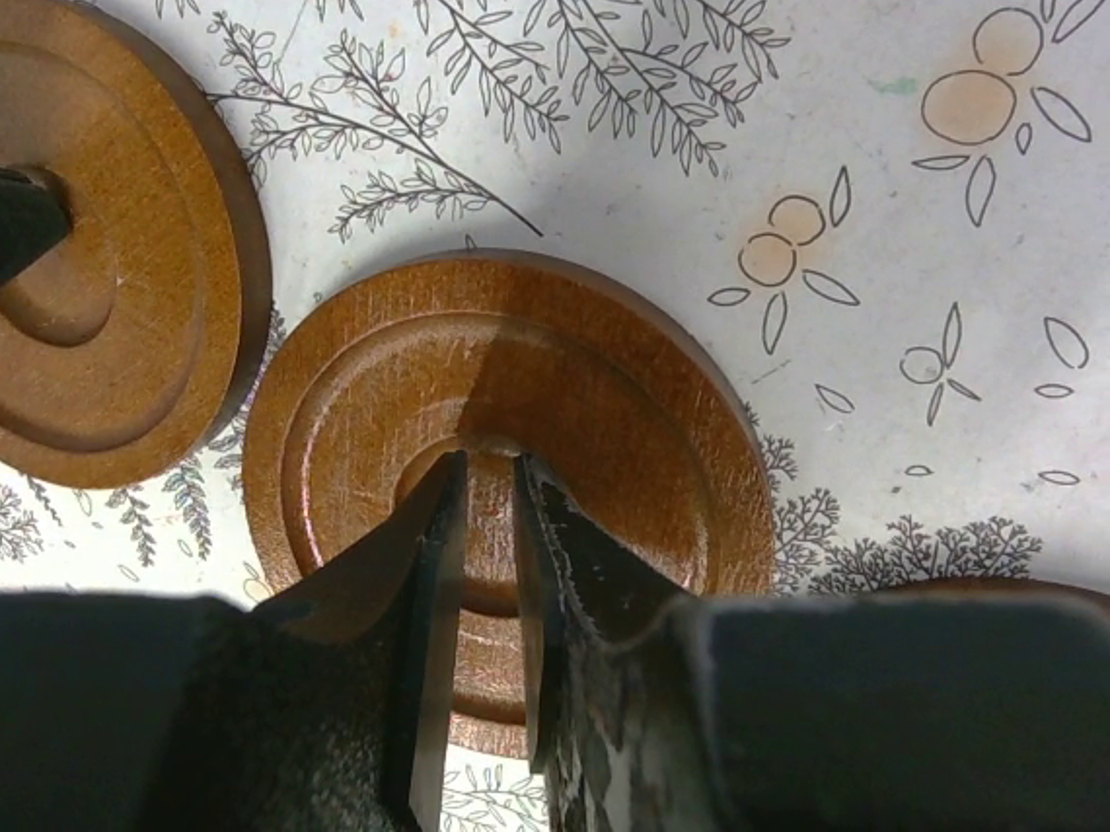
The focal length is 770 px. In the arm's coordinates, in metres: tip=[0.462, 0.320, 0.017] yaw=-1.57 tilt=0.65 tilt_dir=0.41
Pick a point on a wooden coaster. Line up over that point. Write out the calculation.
Wooden coaster: at (117, 353)
Where the gripper would land: (490, 468)
Offset right in the image ≈ -0.086 m
Offset up in the image ≈ 0.017 m
Image right, in the arm's axes = (cos(yaw), sin(yaw)) = (cos(-1.57), sin(-1.57)) = (0.001, -1.000)
Image up, in the arm's axes = (-sin(yaw), cos(yaw)) = (1.000, 0.001)
Move = offset right * image right + offset up * image up = -0.086 * (0.001, -1.000) + 0.017 * (1.000, 0.001) = (0.017, 0.086) m
New position = tip + move = (0.462, 0.320) + (0.017, 0.086) = (0.479, 0.406) m
Length of the move = sqrt(0.017^2 + 0.086^2) = 0.088 m
Lined up before the move (within 0.02 m)? 0.088 >= 0.02, so no
